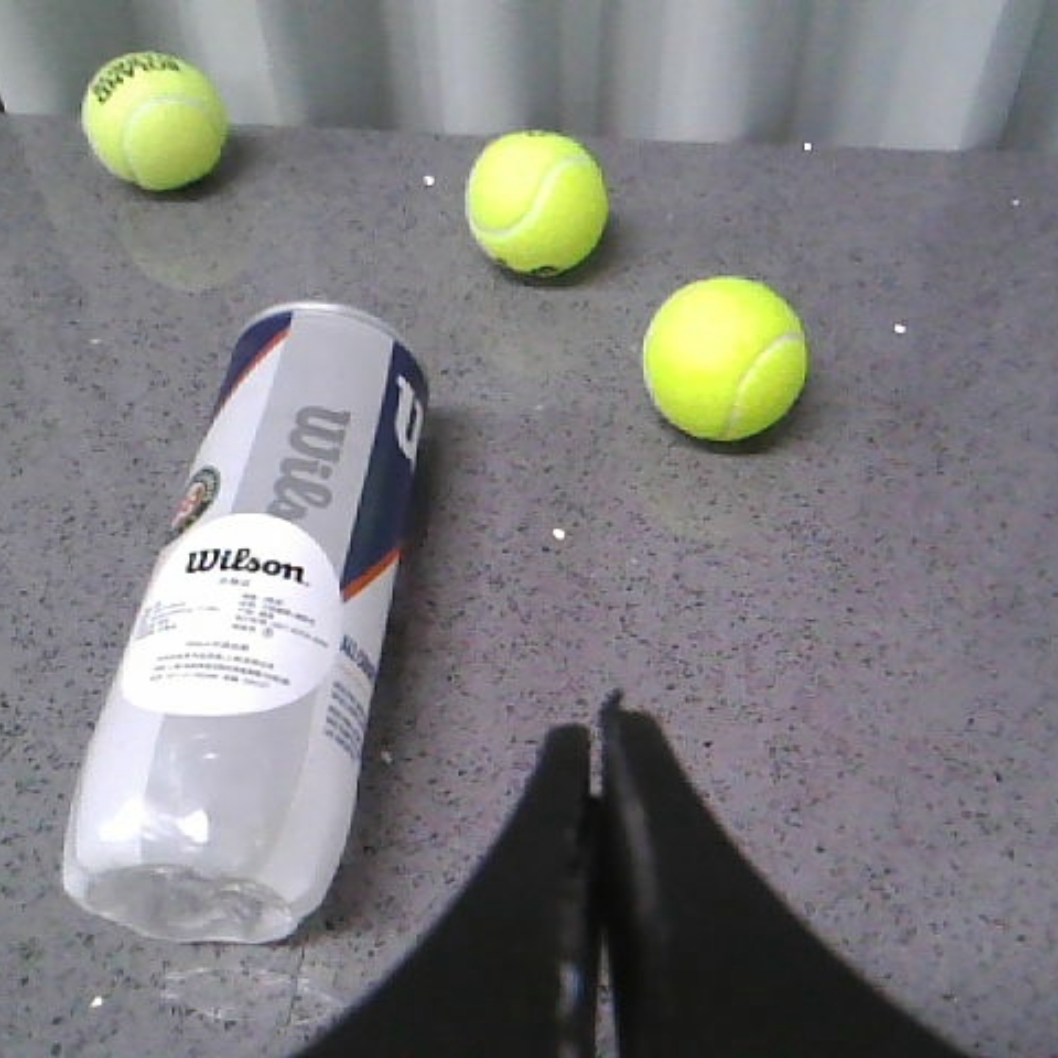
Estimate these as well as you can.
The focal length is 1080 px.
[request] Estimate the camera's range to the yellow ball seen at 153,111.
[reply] From the lens, the yellow ball seen at 153,111 is about 53.1 cm away.
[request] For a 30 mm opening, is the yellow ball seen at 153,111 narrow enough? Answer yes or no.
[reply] No
